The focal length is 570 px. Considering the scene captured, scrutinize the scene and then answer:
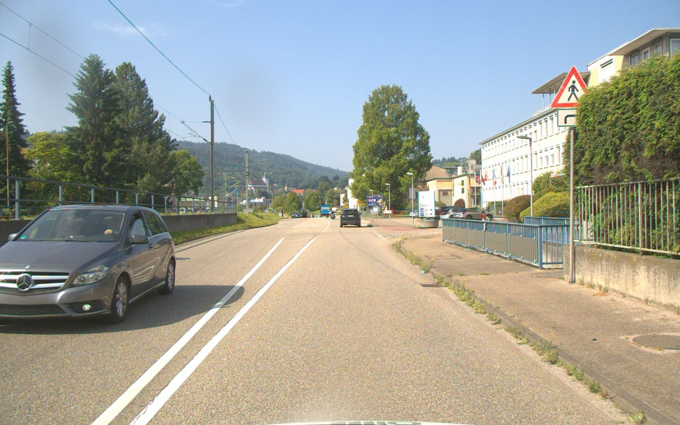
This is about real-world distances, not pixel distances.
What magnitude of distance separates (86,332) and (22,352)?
0.99 metres

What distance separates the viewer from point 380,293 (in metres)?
11.0

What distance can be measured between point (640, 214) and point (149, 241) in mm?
7691

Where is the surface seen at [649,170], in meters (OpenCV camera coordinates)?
(4.43, -0.53, 8.33)

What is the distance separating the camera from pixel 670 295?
306 inches

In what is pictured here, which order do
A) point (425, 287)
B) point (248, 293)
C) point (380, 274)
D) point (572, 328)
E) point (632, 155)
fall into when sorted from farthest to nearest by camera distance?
point (380, 274)
point (425, 287)
point (248, 293)
point (632, 155)
point (572, 328)

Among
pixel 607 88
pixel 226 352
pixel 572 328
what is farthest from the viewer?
pixel 607 88

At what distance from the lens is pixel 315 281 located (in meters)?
12.8

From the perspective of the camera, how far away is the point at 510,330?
746 cm

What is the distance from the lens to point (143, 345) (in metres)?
6.71

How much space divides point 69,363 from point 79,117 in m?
66.7

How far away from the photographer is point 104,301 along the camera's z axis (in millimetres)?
7896

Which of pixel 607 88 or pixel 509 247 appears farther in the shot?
pixel 509 247

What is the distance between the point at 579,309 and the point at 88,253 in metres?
7.09

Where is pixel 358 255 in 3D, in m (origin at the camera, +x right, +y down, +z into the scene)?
(0.48, 1.59, 20.29)

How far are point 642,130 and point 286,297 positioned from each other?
20.8ft

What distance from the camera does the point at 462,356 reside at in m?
6.29

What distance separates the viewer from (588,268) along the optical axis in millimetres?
10296

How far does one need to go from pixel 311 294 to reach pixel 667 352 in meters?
6.29

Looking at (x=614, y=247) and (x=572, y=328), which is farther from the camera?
(x=614, y=247)

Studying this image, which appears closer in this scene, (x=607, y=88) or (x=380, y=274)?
(x=607, y=88)

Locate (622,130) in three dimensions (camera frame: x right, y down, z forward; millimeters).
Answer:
(4206, -1140, 8680)

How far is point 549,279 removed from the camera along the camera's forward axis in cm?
1169
